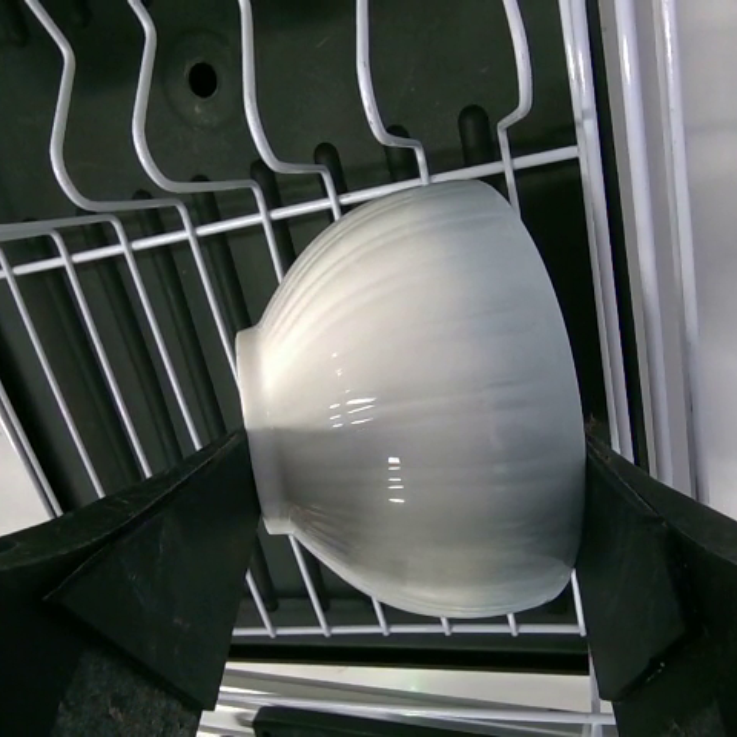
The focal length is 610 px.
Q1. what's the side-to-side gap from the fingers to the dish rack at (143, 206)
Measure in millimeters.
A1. From here, 118 mm to the left.

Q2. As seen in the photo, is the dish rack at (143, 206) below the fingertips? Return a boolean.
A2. False.

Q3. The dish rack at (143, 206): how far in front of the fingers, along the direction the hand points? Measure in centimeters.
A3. About 13.1 cm along the axis.

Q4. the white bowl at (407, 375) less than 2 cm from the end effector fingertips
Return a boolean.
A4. False

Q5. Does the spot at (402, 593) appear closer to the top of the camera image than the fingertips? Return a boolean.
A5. False.

